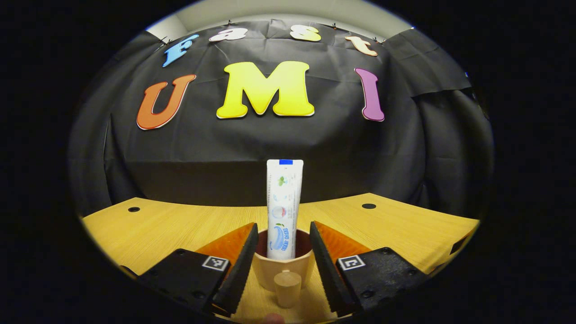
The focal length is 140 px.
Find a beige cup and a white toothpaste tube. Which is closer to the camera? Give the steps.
Beige cup: at (268, 267), depth ≈ 10.1 cm
White toothpaste tube: at (285, 169), depth ≈ 13.4 cm
Comparison: 10.1 < 13.4
Closer: beige cup
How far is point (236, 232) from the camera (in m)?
0.114
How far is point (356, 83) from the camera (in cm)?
47.9
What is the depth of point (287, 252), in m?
0.122
